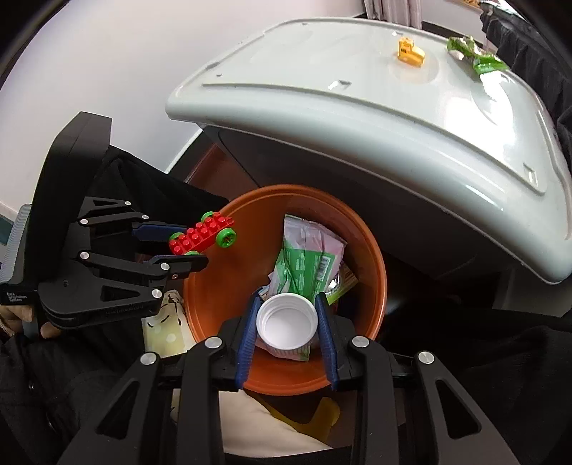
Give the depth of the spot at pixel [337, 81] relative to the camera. The camera sees the spot at pixel [337, 81] at a depth of 0.192 m.
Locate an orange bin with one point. [229, 297]
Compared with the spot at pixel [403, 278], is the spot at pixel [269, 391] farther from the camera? no
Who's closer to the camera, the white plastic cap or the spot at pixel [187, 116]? Between the white plastic cap and the spot at pixel [187, 116], the one more in the foreground is the white plastic cap.
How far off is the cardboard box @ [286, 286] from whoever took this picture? I don't see any cardboard box in this image.
